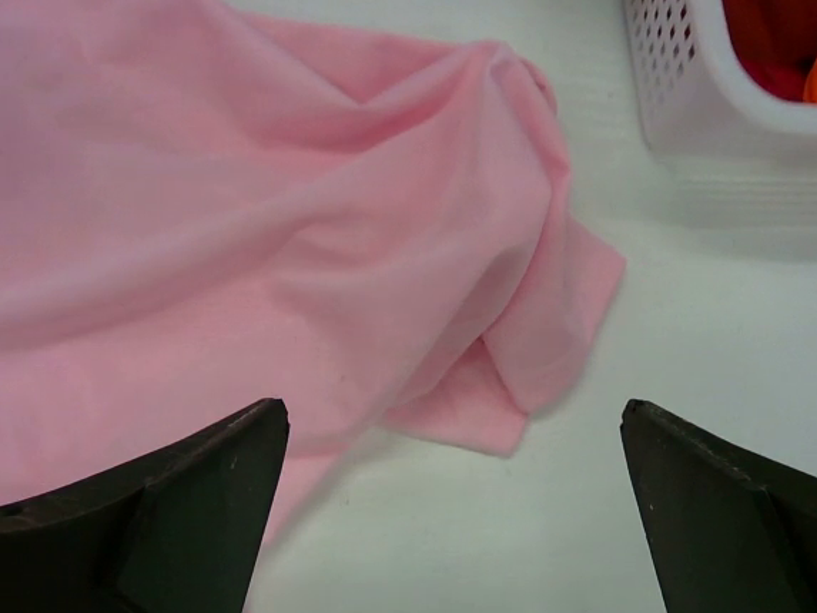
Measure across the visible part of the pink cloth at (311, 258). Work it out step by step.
True size: about 21.3 cm
Edge pixels: (311, 24), (311, 486)
Apparent size = 486 - 24 = 462 px
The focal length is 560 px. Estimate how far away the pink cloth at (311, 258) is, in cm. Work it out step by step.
Distance from the camera = focal length * true size / apparent size = 560 * 21.3 / 462 = 25.8 cm
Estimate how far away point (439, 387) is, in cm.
27.6
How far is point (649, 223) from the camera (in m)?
0.324
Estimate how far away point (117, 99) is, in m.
0.264
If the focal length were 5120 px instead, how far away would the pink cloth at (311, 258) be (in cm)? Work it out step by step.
Distance from the camera = focal length * true size / apparent size = 5120 * 21.3 / 462 = 236.1 cm
